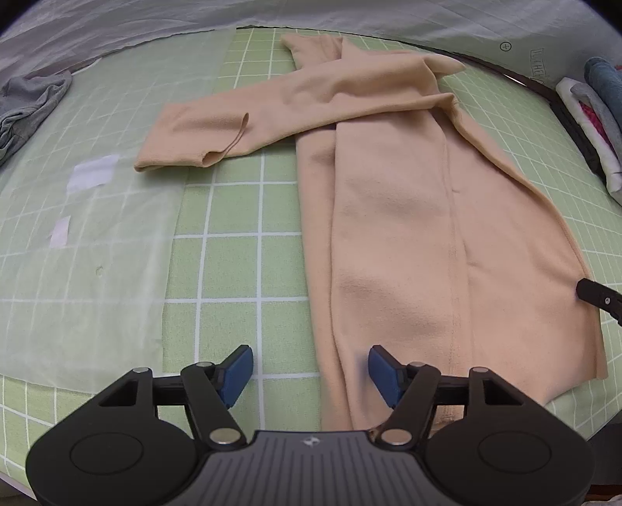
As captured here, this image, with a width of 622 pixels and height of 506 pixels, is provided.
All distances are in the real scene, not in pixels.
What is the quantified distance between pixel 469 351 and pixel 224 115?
0.874ft

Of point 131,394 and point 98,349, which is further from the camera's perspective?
point 98,349

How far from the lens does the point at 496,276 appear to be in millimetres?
201

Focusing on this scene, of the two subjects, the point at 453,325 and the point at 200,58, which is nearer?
the point at 453,325

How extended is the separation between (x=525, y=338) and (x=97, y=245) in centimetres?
34.6

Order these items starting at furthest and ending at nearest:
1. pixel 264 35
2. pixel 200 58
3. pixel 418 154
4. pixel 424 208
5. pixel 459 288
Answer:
pixel 264 35 > pixel 200 58 > pixel 418 154 > pixel 424 208 > pixel 459 288

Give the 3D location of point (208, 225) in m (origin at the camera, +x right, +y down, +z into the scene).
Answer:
(-0.072, -0.042, 0.196)

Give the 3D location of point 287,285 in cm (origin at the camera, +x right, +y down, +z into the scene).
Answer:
(-1.4, 0.1, 18.5)

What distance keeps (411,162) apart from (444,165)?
5.0 cm

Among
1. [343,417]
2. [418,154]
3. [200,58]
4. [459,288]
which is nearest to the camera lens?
[343,417]

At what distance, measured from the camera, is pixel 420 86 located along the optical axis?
0.24 metres

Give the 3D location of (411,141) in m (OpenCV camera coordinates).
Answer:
(0.092, -0.129, 0.229)

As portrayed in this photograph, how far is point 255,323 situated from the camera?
0.17 metres

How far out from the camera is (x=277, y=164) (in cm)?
22.4

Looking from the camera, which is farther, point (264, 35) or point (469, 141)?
point (264, 35)

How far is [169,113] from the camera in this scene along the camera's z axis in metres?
0.22

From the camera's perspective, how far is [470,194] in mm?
231

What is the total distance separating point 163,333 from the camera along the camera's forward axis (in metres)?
0.16

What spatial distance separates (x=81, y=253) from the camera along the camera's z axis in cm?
17.6

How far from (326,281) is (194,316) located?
0.283 ft

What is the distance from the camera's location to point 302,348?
0.560ft

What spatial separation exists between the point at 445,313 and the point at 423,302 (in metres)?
0.02

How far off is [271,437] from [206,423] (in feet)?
0.06
